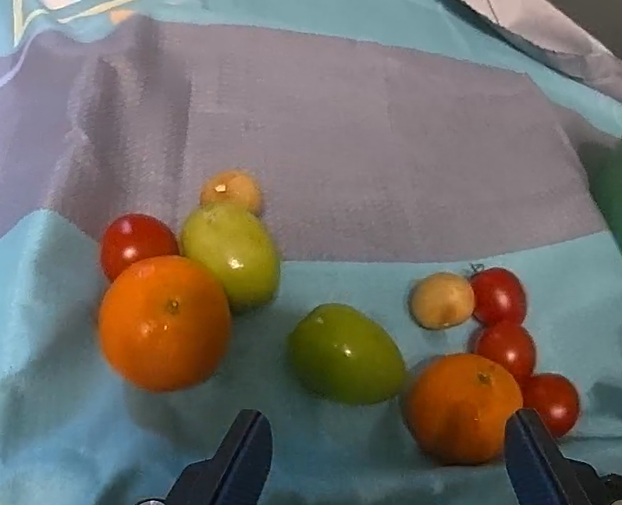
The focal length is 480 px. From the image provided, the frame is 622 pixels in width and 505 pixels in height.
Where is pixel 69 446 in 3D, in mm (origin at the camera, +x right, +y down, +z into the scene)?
(-75, 55, 123)

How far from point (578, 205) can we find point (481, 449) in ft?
0.564

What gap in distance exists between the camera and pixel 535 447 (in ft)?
0.291

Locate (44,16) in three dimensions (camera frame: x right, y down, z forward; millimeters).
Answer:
(-192, -165, 269)

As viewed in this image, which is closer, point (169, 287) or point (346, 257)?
point (169, 287)

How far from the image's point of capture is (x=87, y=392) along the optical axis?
0.143 metres

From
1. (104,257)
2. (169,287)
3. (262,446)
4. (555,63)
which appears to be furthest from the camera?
(555,63)

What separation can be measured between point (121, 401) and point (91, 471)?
0.034 metres

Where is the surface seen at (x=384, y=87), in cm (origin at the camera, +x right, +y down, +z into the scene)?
(4.4, -10.7, 29.5)

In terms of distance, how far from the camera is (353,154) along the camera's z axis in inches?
10.43

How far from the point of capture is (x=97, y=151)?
0.196m

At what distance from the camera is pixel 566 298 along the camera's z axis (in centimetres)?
21.9

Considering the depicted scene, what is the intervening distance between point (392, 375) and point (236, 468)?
89mm

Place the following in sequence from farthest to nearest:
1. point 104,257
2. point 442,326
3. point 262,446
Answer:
point 442,326 > point 104,257 > point 262,446

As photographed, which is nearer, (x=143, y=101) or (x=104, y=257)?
(x=104, y=257)

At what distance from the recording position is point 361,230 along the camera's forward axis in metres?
0.235

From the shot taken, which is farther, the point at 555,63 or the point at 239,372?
the point at 555,63

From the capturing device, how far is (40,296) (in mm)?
146

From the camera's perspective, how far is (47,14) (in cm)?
27.9

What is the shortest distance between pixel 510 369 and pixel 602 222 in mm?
124

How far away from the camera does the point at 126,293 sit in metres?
0.143

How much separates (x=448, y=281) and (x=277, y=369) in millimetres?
81

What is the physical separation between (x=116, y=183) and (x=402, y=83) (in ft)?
0.629
